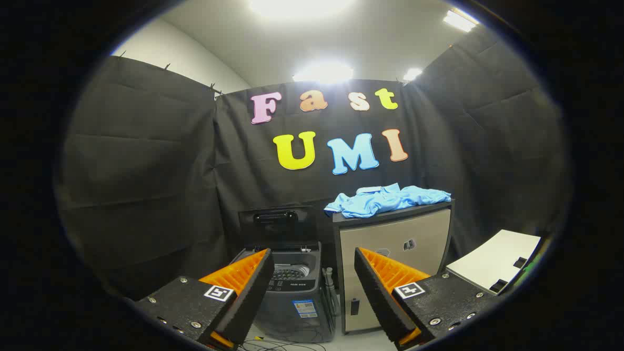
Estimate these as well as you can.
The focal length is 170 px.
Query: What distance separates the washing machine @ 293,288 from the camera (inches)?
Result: Its depth is about 17.8 in.
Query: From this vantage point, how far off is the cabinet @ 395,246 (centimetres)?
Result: The cabinet @ 395,246 sits about 43.9 cm away.
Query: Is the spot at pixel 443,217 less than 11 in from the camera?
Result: nope
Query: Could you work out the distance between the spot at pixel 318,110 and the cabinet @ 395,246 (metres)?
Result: Looks like 1.261 m.
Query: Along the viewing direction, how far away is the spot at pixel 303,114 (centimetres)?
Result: Close to 133.0 cm.
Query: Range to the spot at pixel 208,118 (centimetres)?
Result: Depth: 97.2 cm.
